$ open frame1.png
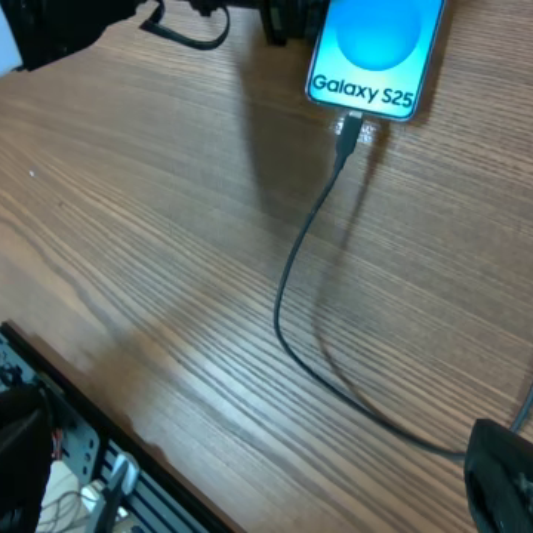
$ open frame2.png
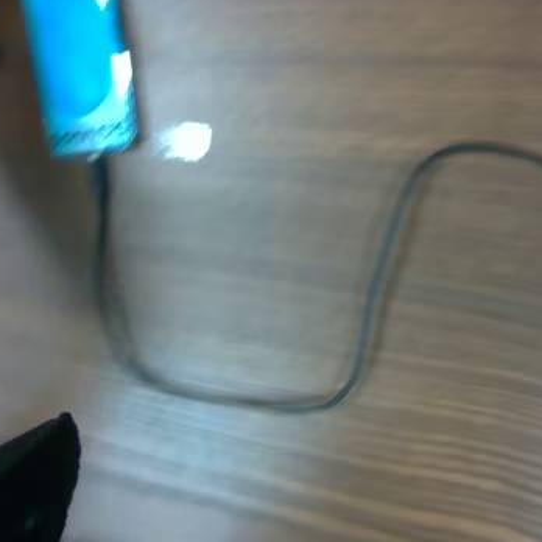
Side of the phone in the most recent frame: left.
